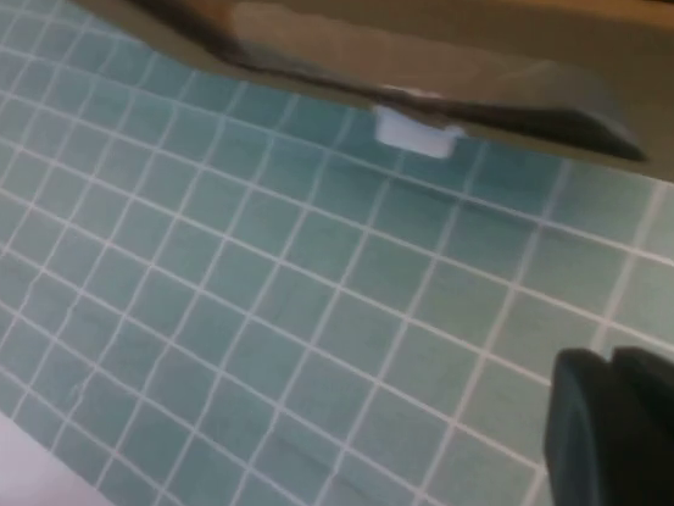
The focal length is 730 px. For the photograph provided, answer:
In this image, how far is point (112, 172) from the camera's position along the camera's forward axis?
0.562m

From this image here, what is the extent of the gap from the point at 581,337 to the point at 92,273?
13.42 inches

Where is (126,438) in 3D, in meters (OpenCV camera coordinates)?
(-0.134, 0.118, 0.467)

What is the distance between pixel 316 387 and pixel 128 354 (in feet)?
0.472

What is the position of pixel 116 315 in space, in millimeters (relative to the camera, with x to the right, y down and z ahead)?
(-153, 43, 509)

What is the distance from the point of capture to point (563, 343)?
38.0 cm

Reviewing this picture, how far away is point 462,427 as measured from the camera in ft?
1.261

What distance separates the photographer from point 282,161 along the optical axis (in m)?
0.498

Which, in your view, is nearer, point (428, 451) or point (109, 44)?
point (428, 451)

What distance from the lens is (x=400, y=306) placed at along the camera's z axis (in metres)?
0.424

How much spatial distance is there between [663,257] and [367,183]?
17.5 centimetres

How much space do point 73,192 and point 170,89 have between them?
4.31 inches

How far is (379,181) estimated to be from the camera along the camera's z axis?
1.510 feet

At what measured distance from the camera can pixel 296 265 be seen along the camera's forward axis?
463 mm

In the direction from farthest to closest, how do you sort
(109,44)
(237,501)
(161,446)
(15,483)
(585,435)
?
(109,44)
(15,483)
(161,446)
(237,501)
(585,435)

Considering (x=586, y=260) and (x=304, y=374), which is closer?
(x=586, y=260)

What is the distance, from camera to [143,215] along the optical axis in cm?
53.3

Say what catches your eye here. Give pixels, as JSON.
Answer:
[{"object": "clear window", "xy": [391, 73]}]
